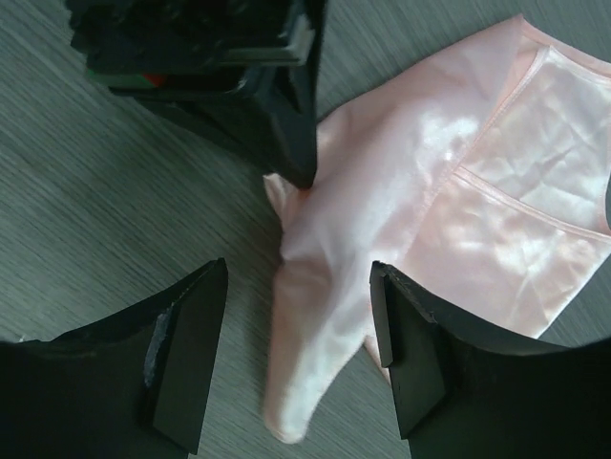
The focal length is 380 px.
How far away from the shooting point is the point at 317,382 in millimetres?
182

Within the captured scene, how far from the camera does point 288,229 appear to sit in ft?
0.599

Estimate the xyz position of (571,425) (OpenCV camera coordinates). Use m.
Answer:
(0.033, 0.024, 0.046)

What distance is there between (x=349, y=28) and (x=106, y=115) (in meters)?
0.135

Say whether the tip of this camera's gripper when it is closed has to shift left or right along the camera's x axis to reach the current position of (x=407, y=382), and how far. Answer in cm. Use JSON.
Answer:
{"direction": "right", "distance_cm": 3.2}

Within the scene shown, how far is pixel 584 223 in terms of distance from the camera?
306 mm

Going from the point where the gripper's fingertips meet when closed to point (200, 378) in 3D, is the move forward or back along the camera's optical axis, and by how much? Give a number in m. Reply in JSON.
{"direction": "back", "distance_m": 0.036}

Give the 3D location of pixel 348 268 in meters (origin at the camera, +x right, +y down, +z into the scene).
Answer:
(0.020, 0.018, 0.177)

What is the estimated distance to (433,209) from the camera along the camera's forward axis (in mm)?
239

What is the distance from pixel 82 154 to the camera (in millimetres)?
153

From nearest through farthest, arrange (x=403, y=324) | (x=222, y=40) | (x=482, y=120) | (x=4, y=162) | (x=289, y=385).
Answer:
(x=222, y=40) → (x=403, y=324) → (x=4, y=162) → (x=289, y=385) → (x=482, y=120)

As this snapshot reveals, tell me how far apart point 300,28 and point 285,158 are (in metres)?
0.065

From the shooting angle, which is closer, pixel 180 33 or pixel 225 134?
pixel 180 33

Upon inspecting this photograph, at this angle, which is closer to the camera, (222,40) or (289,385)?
(222,40)

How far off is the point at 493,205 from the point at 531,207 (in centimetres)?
4.0

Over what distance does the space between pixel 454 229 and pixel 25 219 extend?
23.3cm

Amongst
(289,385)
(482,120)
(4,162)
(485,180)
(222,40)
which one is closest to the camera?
(222,40)

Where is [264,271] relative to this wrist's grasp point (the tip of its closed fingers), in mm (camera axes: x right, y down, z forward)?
(-19, 3, 41)

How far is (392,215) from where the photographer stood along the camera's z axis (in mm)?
190

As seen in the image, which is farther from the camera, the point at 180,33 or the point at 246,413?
the point at 246,413

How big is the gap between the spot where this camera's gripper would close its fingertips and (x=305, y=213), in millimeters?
38

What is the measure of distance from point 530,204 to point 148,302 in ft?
0.908

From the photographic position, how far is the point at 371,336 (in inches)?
8.56

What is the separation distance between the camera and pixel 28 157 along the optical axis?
145 millimetres

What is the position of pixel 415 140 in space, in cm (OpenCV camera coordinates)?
(5.7, -4.6, 19.5)

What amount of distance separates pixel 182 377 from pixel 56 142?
0.366 ft

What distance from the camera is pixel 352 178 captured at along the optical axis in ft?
0.600
